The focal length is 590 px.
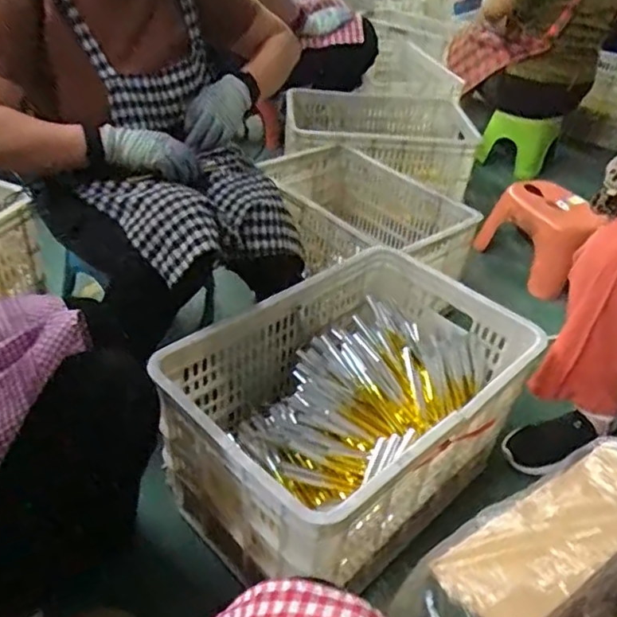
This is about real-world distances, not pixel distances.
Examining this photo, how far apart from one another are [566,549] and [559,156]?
207.8 cm

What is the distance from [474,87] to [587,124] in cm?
58.9

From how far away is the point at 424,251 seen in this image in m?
1.223

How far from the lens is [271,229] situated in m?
0.954

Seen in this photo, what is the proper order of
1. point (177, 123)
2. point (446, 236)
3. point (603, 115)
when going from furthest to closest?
1. point (603, 115)
2. point (446, 236)
3. point (177, 123)

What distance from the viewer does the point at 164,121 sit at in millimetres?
1052

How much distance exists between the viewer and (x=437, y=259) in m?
1.272

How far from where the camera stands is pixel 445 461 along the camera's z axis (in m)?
0.855

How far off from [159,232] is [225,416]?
33.2 centimetres

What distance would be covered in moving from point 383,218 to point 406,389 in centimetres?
55.1

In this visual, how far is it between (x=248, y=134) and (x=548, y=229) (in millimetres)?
1116

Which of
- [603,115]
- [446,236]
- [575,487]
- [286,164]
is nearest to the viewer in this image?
[575,487]

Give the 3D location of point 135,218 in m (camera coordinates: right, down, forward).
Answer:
(-0.265, -0.138, 0.906)

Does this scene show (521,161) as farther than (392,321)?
Yes

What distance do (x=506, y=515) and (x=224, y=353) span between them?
0.460 m

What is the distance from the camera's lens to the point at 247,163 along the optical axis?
1.079 m

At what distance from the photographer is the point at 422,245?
1.199 metres

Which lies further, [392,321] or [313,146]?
[313,146]

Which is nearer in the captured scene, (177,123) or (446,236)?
(177,123)

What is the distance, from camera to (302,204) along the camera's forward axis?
1.269 m

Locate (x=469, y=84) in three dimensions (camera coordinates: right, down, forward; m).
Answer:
(0.562, -0.782, 2.066)

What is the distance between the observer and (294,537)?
0.687 meters

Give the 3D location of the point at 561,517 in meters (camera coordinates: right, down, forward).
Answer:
(0.293, 0.242, 0.681)
